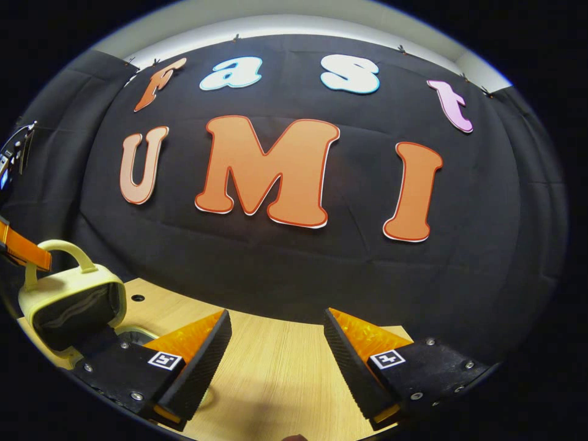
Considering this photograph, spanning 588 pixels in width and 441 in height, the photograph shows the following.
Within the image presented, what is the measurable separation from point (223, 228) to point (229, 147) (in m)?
0.238

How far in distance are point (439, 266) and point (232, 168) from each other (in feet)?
2.169

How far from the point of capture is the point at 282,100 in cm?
43.2

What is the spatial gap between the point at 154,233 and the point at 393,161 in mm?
713

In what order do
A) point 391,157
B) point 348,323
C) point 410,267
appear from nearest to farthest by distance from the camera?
point 348,323 < point 391,157 < point 410,267

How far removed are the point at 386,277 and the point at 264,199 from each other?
40.2 cm

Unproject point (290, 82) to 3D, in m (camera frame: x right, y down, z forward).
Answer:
(0.001, -0.438, 0.428)

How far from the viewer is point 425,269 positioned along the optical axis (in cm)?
46.7

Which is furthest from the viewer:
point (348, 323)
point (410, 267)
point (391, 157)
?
point (410, 267)

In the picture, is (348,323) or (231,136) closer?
(348,323)

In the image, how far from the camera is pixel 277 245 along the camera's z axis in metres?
0.481

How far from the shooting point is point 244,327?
0.492m

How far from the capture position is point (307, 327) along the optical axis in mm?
538

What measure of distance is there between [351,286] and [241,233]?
33.6cm

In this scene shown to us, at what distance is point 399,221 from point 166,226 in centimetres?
64.1

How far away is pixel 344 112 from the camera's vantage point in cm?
42.2

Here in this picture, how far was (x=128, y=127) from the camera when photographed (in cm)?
46.3

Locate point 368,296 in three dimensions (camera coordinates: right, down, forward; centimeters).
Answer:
(22.0, 24.5, 50.3)

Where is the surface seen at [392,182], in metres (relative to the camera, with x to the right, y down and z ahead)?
(0.244, -0.106, 0.434)

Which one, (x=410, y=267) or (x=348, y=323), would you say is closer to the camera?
(x=348, y=323)

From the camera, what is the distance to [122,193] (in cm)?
47.8

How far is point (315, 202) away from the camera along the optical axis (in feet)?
1.479
